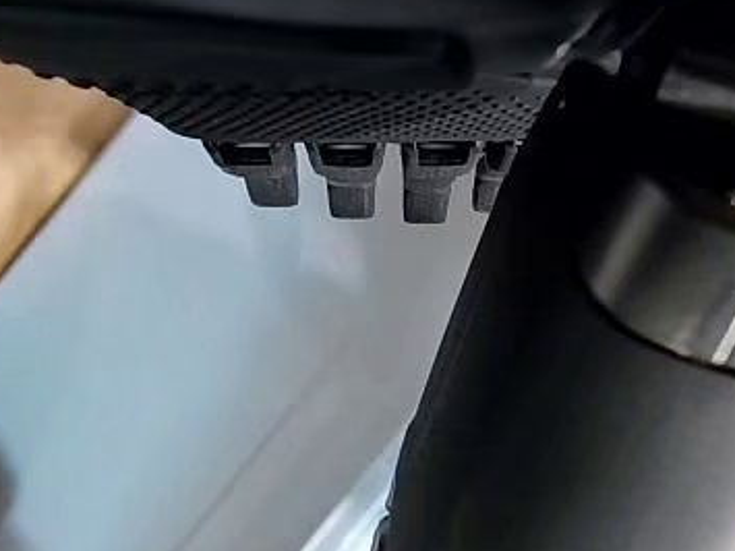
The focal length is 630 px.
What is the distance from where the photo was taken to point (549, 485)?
0.206 feet

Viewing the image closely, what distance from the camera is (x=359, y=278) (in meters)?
0.278

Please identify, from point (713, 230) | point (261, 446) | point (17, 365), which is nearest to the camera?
point (713, 230)

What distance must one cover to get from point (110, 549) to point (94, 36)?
0.946 feet

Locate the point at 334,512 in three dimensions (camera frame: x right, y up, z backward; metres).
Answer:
(-0.013, -0.091, -0.245)

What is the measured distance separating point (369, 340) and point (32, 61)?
212mm

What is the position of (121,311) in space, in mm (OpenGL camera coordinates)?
(-131, -19, -342)

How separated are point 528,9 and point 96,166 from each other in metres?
0.389

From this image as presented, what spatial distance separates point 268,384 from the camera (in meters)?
0.281

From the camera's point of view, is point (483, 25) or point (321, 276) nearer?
point (483, 25)

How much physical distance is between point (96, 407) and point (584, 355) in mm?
318

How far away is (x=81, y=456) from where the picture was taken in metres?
0.320

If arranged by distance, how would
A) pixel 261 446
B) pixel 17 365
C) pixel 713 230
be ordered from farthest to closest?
pixel 17 365 > pixel 261 446 > pixel 713 230

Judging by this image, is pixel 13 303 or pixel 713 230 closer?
pixel 713 230

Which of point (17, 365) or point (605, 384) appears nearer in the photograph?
point (605, 384)

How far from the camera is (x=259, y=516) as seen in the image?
26.0 cm

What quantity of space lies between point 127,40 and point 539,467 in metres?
0.057

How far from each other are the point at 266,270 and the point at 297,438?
8.3 centimetres

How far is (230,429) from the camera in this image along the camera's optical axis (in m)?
0.282

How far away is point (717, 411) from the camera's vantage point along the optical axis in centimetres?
5.5

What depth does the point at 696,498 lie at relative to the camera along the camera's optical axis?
5.9 centimetres

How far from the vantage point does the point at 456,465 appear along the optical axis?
7.1 centimetres

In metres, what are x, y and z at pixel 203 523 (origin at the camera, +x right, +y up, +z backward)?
(-0.069, -0.105, -0.271)
